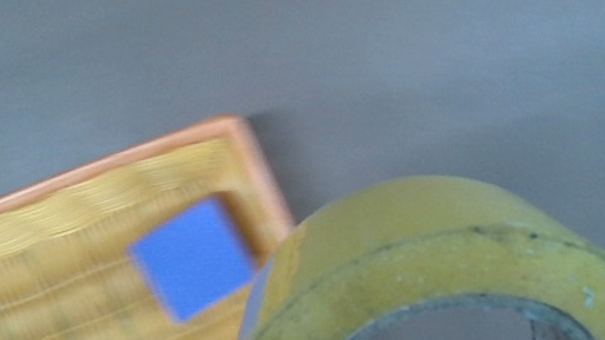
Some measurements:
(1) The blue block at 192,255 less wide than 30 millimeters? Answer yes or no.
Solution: no
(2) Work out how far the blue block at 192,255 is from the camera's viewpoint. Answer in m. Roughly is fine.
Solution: It's roughly 0.34 meters from the lens.
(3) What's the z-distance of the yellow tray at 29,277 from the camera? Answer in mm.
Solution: Estimated at 400 millimeters.
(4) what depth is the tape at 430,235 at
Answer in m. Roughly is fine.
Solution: Maybe 0.10 meters.
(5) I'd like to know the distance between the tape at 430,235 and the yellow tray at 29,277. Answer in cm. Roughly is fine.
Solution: My estimate is 38 centimeters.
